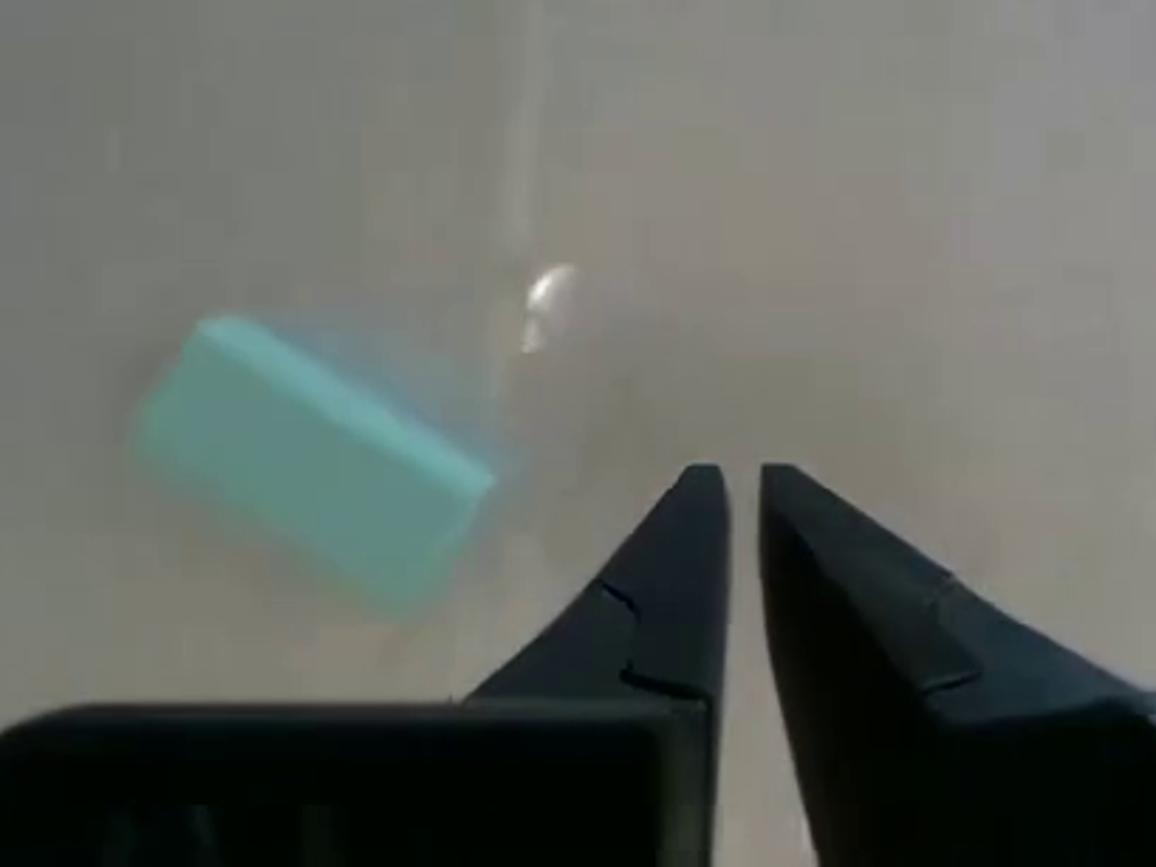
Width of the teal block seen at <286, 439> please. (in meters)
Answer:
About 0.03 meters
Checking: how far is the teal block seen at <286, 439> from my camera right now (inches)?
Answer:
About 7 inches
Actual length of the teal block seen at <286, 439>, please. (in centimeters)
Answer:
About 6 centimeters
